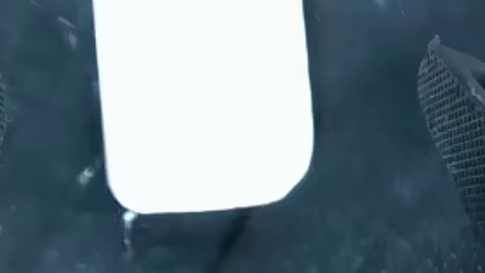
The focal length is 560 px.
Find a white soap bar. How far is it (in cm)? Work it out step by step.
Position in the image: (202, 54)
Edges: (99, 69), (306, 53)
Size in pixels = sqrt((306 - 99)**2 + (69 - 53)**2) = 208 px
True size ~ 6.1 cm
Depth = focal length * true size / size in pixels = 560 * 6.1 / 208 = 16.4 cm
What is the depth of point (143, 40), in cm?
16.1
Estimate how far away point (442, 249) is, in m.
0.186
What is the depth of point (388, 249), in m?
0.184
